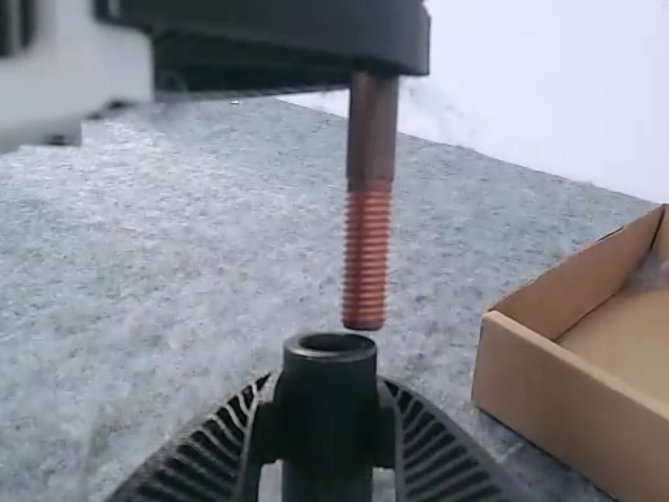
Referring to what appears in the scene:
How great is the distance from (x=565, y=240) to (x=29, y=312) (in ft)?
0.99

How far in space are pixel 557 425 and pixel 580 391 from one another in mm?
20

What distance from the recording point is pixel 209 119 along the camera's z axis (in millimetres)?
578

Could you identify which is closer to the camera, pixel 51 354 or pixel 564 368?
pixel 564 368

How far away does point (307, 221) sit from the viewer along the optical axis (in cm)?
38.4

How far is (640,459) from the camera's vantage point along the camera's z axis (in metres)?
0.18

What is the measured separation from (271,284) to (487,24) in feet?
0.98

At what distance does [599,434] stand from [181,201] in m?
0.30

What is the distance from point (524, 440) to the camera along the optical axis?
0.21m

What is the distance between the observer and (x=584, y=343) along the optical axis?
0.27 meters

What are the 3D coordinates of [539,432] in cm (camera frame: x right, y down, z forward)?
(7.1, 6.3, 20.4)

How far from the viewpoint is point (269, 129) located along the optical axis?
0.56 meters

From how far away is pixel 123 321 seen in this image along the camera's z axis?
279 millimetres

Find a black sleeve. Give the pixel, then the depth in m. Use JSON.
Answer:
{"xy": [329, 428], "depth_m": 0.119}

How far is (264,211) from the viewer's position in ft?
1.29

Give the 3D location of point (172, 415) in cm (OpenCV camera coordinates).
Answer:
(-6.1, 6.2, 22.5)

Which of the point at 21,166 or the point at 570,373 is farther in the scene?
the point at 21,166

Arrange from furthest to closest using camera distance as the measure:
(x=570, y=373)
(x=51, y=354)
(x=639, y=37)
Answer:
(x=639, y=37) → (x=51, y=354) → (x=570, y=373)
